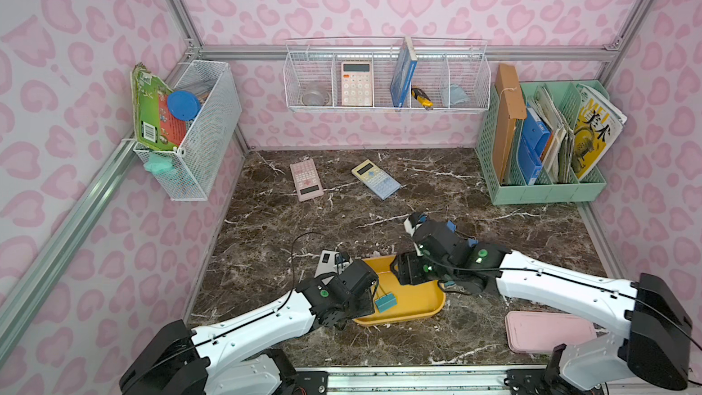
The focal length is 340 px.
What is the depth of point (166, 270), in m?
0.862
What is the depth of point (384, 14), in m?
0.912
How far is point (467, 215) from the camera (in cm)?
104.6
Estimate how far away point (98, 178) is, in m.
0.640
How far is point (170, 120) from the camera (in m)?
0.764
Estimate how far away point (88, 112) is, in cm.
64.4
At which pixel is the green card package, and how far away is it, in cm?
(155, 127), 70.7 cm
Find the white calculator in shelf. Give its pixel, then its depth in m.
(355, 77), 0.955 m
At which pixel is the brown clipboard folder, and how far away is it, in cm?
(511, 108), 85.1 cm
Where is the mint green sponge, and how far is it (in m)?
(156, 162), 0.645 m
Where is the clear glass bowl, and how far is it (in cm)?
(312, 99), 98.4 cm
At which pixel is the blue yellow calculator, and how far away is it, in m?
(381, 183), 1.110 m
